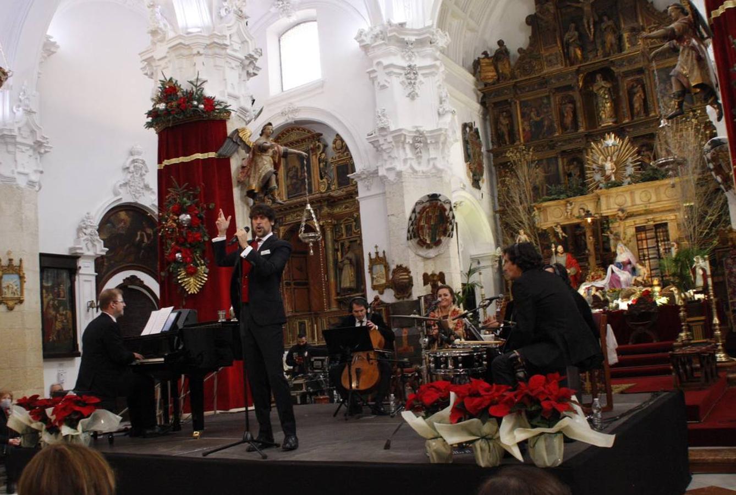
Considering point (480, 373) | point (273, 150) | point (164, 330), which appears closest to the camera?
point (480, 373)

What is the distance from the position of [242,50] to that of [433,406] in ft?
27.2

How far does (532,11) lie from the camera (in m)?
24.1

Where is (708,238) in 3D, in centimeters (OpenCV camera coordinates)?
(897, -24, 1948)

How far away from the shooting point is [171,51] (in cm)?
1066

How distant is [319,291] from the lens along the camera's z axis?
22.4 meters

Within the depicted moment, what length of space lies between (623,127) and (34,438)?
19.8 metres

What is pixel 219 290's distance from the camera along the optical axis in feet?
32.8

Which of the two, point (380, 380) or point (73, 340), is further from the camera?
point (73, 340)

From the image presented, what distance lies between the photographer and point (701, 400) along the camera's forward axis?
7.55 metres

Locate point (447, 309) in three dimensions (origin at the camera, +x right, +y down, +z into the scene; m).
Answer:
(0.83, 0.64, 7.70)

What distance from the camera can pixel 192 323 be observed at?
7.60 metres

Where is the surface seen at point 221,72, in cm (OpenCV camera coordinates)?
(-213, -254, 1072)

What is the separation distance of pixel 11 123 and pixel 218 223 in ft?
33.0

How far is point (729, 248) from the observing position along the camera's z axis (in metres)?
16.4

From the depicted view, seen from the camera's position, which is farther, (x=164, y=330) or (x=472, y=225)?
(x=472, y=225)

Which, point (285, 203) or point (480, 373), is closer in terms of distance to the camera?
point (480, 373)

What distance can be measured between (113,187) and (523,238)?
1064 cm

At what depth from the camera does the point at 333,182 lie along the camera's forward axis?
21484 millimetres

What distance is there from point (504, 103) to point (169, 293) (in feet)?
53.5

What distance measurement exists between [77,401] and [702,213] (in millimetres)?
17772

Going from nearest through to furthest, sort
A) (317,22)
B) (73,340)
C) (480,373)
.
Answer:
(480,373) < (73,340) < (317,22)

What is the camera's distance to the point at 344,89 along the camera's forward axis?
788 inches
